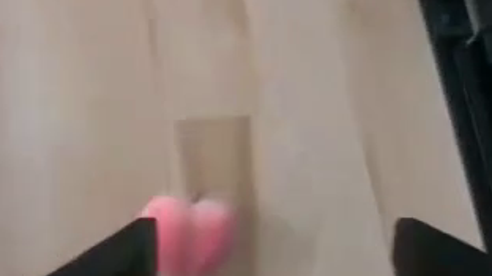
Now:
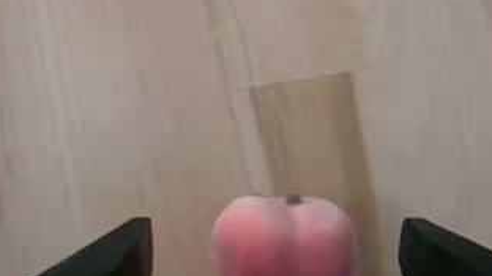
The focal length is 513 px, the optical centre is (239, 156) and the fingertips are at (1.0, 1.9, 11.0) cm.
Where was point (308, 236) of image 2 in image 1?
[209, 223]
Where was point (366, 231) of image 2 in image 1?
[249, 223]
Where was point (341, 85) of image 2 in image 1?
[241, 124]
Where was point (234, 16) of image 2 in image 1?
[170, 67]
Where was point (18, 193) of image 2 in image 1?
[1, 178]
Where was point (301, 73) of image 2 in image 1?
[214, 113]
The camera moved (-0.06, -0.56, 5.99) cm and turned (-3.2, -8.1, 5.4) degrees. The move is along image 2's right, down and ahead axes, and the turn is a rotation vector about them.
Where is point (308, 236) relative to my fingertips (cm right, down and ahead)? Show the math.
Match in image 1: (209, 223)
Lens distortion: small
With the camera's turn undone = (209, 223) rotated by (3.2, 8.1, -5.4) degrees = (287, 193)
Parallax in y = 193 - 236 = -43 px
Pixels from centre = 193 - 156 = 37 px
Depth = (focal length * move down - pixels from centre * move ahead) / parallax = (513 * (-0.56) - 37 * 5.99) / (-43) = (-287.28 - 221.63) / (-43) = -508.91 / (-43) = 11.8 cm
Right of the camera = (x - centre x) * depth / focal length = (308 - 239) * 11.8 / 513 = 1.6 cm
Down from the camera = (y - centre y) * depth / focal length = (236 - 156) * 11.8 / 513 = 1.8 cm
From the fingertips = (right, down, depth) - fingertips = (1.6, 1.8, 11.8) - (1.0, 1.9, 11.0) = (0.6, -0.1, 0.8) cm
Would closing now pinch that exact spot? maybe
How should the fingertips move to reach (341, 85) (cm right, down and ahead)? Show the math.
Match in image 1: (241, 124)
Lens distortion: small
With the camera's turn undone = (241, 124) rotated by (3.2, 8.1, -5.4) degrees = (310, 91)
Parallax in x = 310 - 341 = -31 px
Pixels from centre = 310 - 239 = 71 px
Depth = (focal length * move right - pixels from centre * move ahead) / parallax = (513 * (-0.06) - 71 * 5.99) / (-31) = (-30.78 - 425.29) / (-31) = -456.07 / (-31) = 14.7 cm
Right of the camera = (x - centre x) * depth / focal length = (341 - 239) * 14.7 / 513 = 2.9 cm
Down from the camera = (y - centre y) * depth / focal length = (85 - 156) * 14.7 / 513 = -2.0 cm
From the fingertips = (right, down, depth) - fingertips = (2.9, -2.0, 14.7) - (1.0, 1.9, 11.0) = (1.9, -3.9, 3.7) cm
Would closing now pinch that exact spot? no
